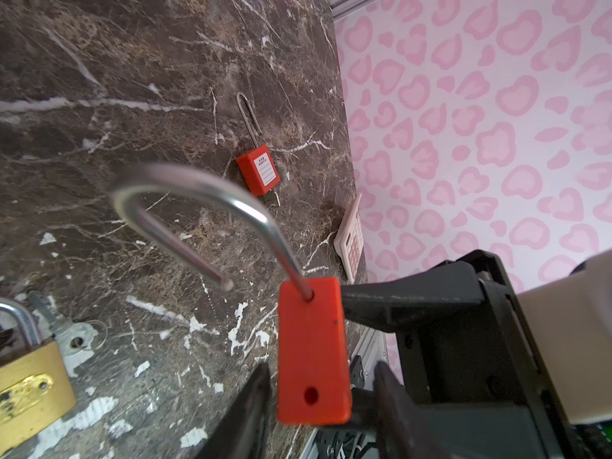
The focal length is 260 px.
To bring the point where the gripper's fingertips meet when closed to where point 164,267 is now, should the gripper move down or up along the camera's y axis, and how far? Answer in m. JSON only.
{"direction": "up", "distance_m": 0.022}

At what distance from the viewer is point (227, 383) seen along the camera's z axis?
0.26m

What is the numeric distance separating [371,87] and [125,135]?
603mm

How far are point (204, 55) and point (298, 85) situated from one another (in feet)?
0.63

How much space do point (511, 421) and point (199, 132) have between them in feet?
0.95

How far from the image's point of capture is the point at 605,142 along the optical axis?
461mm

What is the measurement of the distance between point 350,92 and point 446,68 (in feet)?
0.75

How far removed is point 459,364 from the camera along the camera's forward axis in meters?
0.13

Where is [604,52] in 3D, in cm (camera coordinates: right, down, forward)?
(54.4, -30.1, 43.7)

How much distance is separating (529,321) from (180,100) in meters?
0.30

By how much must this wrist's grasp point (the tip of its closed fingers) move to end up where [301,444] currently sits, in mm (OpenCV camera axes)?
(-10, 231, 267)

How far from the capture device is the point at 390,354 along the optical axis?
2.509ft

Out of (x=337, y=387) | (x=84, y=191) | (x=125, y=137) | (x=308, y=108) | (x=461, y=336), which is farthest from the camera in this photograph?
(x=308, y=108)

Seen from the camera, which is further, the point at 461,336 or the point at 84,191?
the point at 84,191

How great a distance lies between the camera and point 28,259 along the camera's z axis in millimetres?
155

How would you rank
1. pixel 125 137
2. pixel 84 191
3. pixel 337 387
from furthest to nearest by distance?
1. pixel 125 137
2. pixel 84 191
3. pixel 337 387

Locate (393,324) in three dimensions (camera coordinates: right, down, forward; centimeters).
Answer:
(5.0, 5.1, 14.5)

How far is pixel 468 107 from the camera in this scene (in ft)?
1.82

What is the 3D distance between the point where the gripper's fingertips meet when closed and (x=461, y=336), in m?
0.08

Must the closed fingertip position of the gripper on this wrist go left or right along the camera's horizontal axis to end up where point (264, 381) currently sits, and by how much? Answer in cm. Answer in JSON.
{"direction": "left", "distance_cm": 1.8}

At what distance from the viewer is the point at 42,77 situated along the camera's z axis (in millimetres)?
166

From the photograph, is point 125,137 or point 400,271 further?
point 400,271

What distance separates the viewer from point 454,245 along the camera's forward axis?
63.3 cm

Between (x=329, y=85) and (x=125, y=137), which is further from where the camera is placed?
(x=329, y=85)

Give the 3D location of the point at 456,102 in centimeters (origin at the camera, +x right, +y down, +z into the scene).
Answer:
(34.3, -27.1, 56.6)

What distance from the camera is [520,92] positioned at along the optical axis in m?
0.51

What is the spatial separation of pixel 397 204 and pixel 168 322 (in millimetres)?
598
